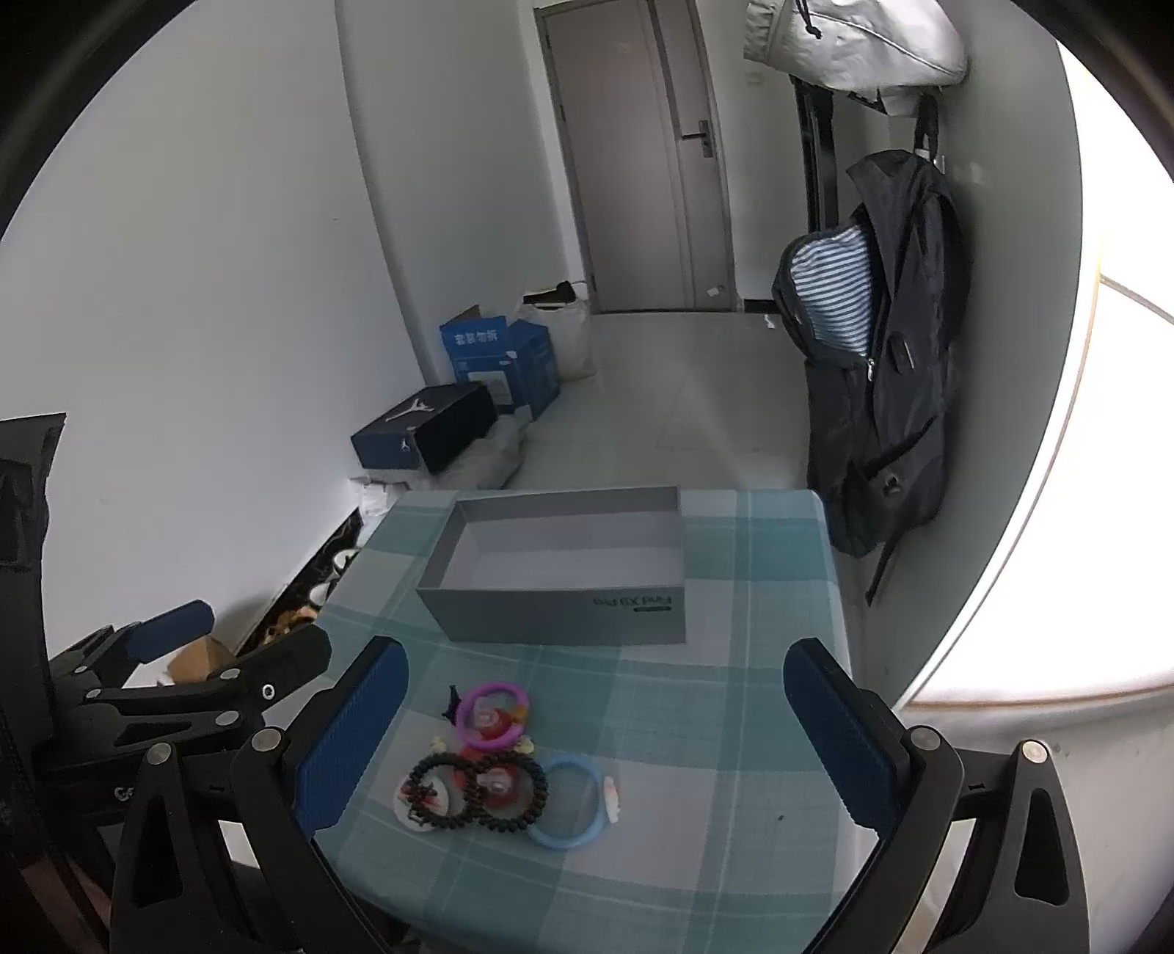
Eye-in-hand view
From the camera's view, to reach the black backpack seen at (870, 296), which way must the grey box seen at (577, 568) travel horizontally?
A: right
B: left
A
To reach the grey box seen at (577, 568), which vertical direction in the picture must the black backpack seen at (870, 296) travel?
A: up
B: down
B
